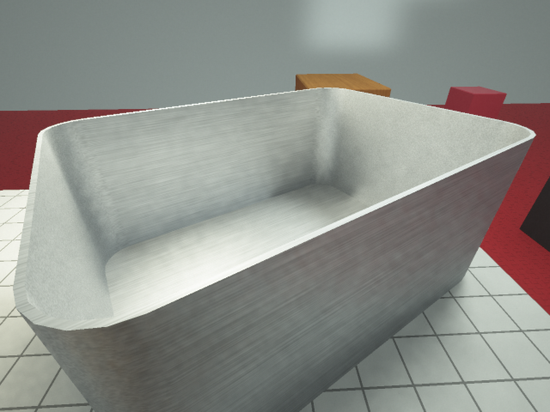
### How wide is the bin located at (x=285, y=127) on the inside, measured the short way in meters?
0.27 m.

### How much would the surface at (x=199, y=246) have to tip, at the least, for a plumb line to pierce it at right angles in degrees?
0°.

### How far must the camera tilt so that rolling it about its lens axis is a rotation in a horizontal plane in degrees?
58°.

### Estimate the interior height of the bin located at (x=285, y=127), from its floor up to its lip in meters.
0.17 m.

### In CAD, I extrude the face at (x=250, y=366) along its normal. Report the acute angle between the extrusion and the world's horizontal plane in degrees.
0°.

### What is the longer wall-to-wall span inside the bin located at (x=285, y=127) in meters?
0.37 m.

